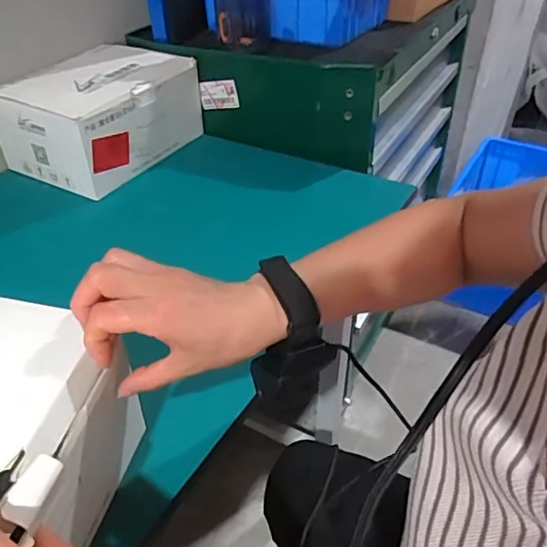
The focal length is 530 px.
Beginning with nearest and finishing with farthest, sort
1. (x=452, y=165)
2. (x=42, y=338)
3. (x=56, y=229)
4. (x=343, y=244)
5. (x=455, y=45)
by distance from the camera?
(x=42, y=338), (x=343, y=244), (x=56, y=229), (x=455, y=45), (x=452, y=165)

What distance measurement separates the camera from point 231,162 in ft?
2.910

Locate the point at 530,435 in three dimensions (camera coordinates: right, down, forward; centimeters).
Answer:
(12.1, 7.6, 25.1)

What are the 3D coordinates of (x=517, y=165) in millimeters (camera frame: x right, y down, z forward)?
(874, -386, 1941)

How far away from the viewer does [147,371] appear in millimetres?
377

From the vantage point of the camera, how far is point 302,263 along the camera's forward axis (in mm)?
420

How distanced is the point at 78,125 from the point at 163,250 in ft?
0.698

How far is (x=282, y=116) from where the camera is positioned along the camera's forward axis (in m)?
0.865

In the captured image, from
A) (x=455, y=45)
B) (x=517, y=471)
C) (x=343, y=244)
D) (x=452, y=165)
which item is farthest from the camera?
(x=452, y=165)

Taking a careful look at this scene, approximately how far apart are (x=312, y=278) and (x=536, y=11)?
1.943 m

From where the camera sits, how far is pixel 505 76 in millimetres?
1890

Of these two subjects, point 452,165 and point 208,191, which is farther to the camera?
point 452,165

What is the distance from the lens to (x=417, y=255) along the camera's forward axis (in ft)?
1.407

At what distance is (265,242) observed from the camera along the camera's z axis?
2.814ft

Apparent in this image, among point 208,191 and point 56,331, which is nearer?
point 56,331

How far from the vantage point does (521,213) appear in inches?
15.54

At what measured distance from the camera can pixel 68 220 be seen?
2.525 feet

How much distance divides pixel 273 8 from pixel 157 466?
28.79 inches

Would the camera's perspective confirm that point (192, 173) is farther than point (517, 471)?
Yes

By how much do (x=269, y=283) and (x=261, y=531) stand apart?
938 mm

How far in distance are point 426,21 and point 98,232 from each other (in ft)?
2.353

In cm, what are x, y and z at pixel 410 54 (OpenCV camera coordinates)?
(23.3, -37.2, 92.4)

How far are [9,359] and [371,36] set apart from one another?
79.8 centimetres
